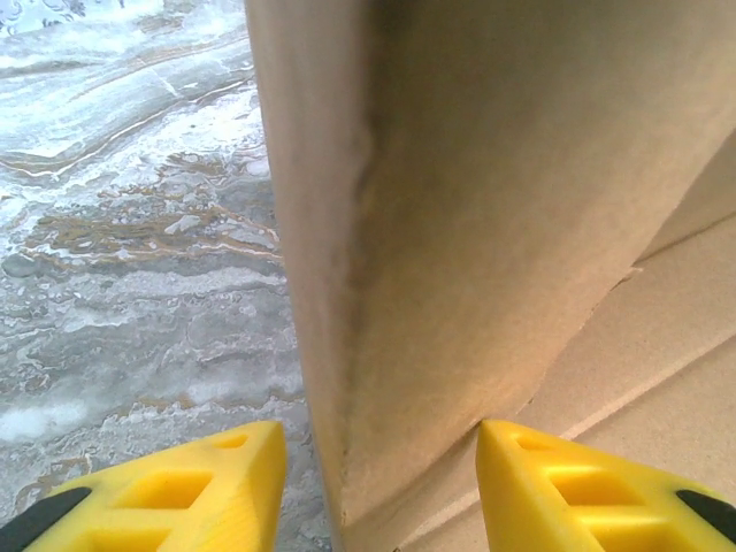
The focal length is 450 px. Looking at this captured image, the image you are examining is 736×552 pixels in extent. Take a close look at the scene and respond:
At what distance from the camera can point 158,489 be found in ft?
0.232

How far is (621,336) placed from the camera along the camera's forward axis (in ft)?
0.649

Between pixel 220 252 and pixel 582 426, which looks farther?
pixel 220 252

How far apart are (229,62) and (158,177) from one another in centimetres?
11.4

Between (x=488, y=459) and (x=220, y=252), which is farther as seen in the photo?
(x=220, y=252)

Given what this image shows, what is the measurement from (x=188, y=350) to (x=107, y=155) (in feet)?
0.412

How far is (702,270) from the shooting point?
0.740 ft

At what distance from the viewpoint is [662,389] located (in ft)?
0.606

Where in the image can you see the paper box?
[493,207]

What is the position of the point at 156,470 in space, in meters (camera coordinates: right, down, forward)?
(-0.034, 0.030, 0.070)

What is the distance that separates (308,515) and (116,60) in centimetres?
29.0

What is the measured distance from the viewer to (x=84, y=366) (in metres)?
0.165

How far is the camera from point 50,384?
0.525ft

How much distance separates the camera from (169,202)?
21.6cm

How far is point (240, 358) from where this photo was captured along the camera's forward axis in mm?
174

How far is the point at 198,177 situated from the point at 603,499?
21.9 cm

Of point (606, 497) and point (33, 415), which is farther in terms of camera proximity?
point (33, 415)

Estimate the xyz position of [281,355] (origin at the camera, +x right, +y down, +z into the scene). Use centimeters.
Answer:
(-3.6, 3.1, 17.7)
